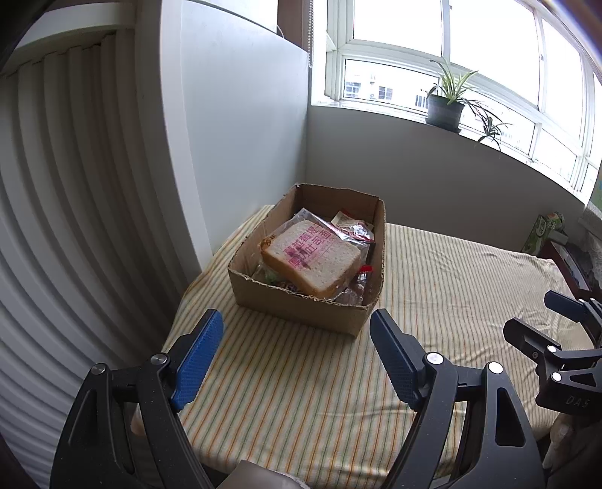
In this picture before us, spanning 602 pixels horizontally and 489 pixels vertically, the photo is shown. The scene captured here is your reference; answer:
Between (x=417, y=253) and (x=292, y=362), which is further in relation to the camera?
(x=417, y=253)

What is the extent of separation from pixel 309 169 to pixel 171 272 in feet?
2.12

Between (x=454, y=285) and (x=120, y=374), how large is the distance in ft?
1.32

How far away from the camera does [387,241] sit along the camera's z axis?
0.39 metres

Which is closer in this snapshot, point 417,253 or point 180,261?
point 180,261

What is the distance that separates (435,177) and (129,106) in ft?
2.87

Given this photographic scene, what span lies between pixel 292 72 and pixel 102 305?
65.6cm

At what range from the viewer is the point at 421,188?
743 mm

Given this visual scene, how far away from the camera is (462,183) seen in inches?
26.53

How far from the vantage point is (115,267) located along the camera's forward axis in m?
0.27

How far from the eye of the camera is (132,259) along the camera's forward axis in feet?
0.98

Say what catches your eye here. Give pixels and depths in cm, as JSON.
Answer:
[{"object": "torn-edged cardboard box", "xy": [301, 308], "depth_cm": 22.8}]

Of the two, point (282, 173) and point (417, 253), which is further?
point (282, 173)

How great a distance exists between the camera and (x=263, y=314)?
26.8cm

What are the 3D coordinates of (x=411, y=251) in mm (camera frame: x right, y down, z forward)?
(199, 3, 369)

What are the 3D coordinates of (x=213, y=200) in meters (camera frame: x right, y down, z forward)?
(-0.118, -0.069, 0.308)

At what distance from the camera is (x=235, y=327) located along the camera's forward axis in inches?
9.89

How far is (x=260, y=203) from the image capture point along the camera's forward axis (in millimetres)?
485
